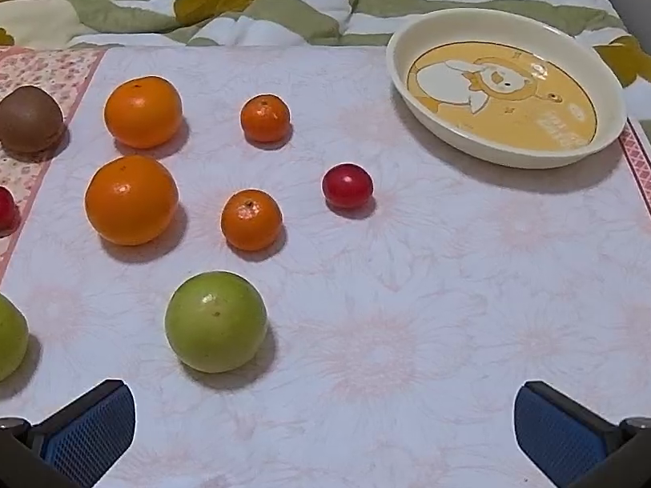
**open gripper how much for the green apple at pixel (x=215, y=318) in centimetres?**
5.3

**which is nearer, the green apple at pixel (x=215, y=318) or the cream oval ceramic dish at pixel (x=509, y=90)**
green apple

